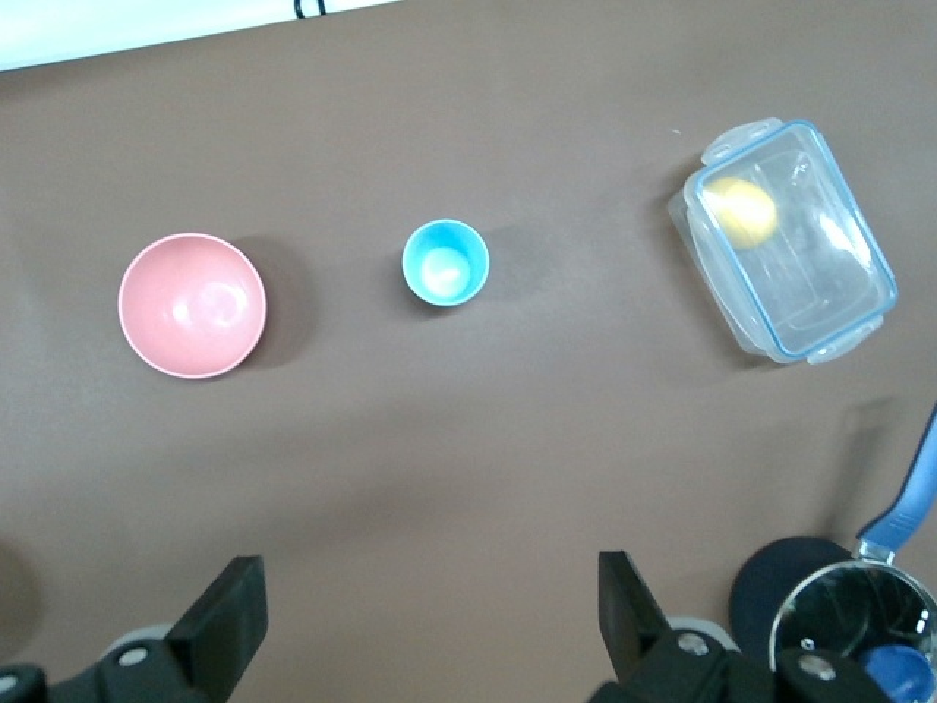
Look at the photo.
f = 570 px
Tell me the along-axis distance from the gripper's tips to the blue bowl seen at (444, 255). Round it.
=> 0.43 metres
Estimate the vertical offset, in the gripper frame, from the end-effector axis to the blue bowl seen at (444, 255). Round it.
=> 0.11 metres up
